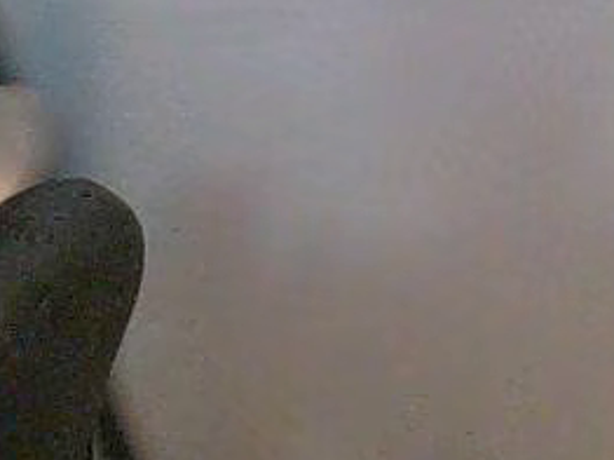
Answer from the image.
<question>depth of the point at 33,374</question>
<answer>7.3 cm.</answer>
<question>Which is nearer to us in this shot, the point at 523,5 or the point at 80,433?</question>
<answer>The point at 80,433.</answer>
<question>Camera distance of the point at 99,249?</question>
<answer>9.0 cm.</answer>
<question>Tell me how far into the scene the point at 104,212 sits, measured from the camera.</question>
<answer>9.4 cm.</answer>
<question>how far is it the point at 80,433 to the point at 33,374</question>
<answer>1.3 cm.</answer>
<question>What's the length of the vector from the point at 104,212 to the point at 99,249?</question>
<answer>0.6 cm.</answer>
